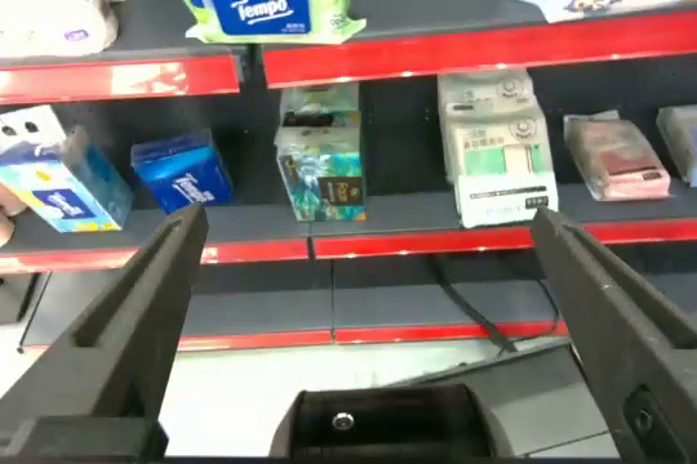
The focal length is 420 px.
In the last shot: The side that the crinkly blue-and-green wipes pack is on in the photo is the left.
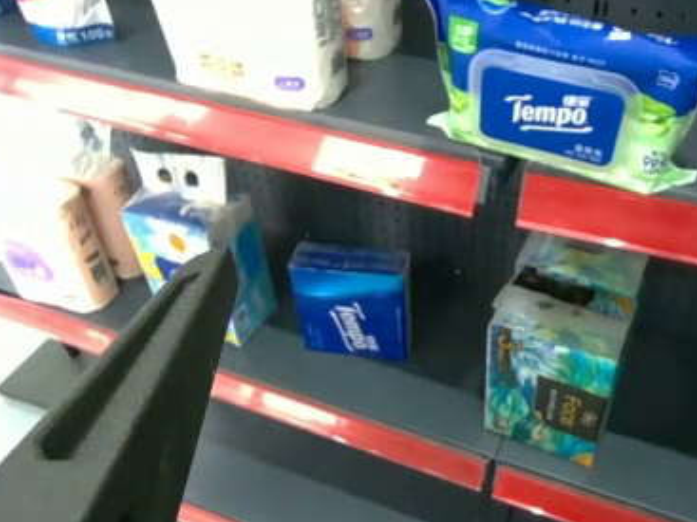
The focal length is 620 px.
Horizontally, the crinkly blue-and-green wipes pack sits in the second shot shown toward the right.
